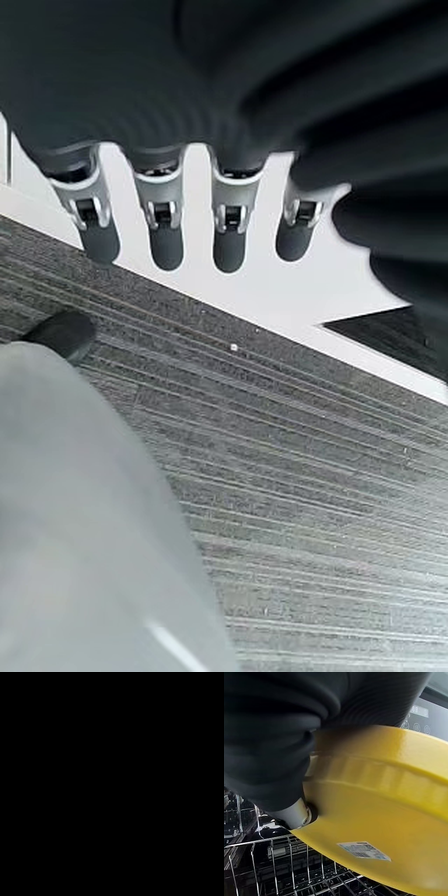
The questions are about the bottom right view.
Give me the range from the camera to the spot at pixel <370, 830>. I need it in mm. Roughly 116mm.
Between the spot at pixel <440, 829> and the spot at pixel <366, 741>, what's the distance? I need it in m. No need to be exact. Around 0.06m, point to point.
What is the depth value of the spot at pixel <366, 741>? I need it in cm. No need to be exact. The spot at pixel <366, 741> sits about 7cm away.
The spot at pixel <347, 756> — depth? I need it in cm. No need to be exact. 7cm, roughly.
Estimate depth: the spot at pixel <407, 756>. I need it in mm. Its depth is about 67mm.
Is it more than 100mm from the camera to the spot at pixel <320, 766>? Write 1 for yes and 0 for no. 0
